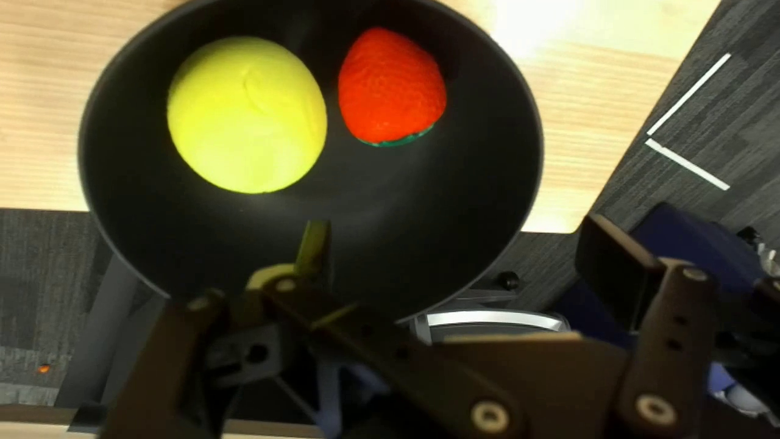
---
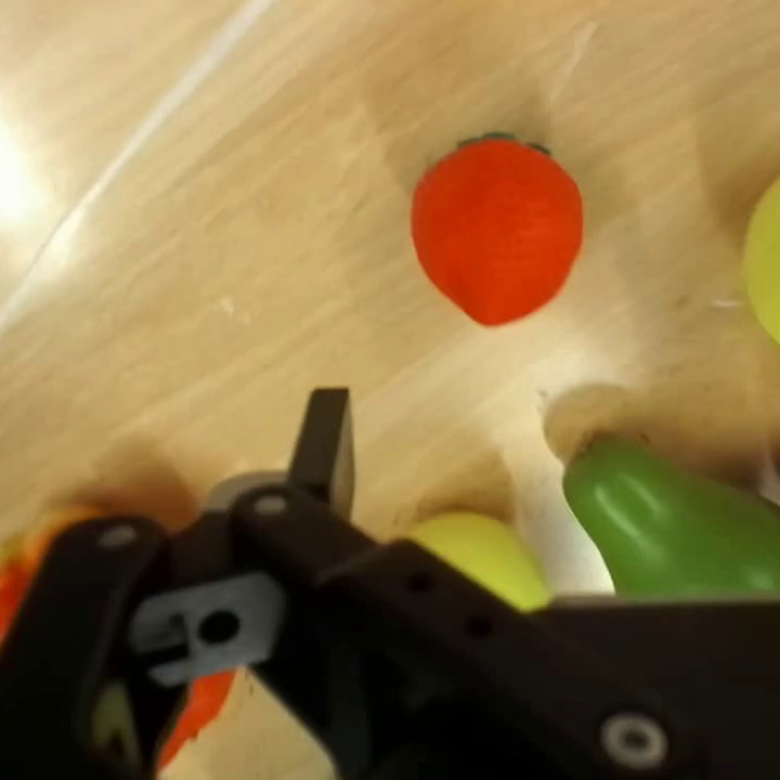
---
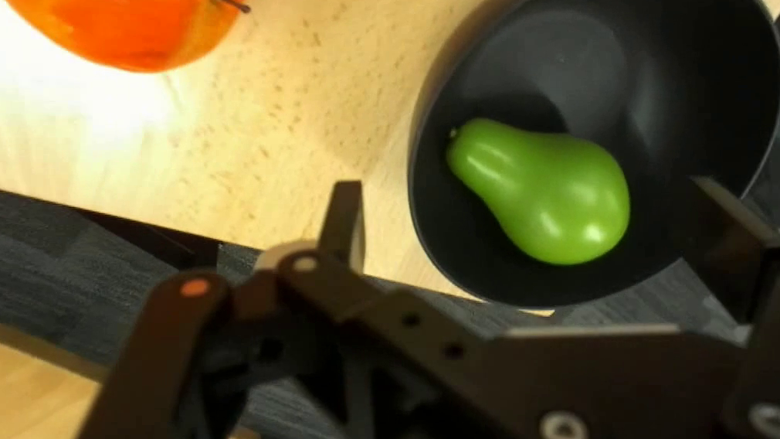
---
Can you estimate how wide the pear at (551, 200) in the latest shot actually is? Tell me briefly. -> It measures about 8.3 centimeters.
